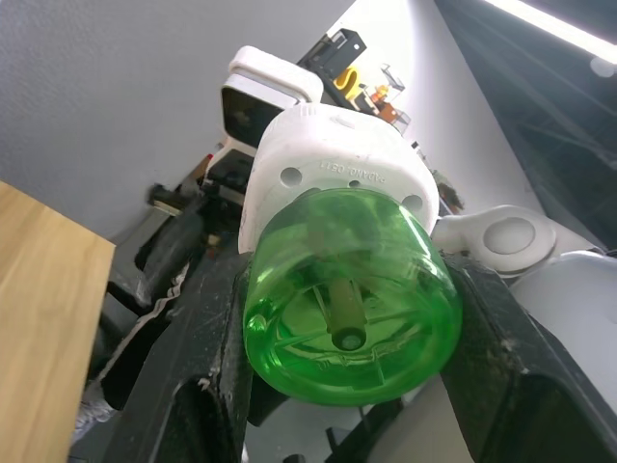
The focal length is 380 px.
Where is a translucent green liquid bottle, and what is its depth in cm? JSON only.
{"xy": [352, 313], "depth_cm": 7.0}
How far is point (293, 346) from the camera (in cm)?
7.5
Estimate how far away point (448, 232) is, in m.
0.32
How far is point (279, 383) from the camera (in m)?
0.08
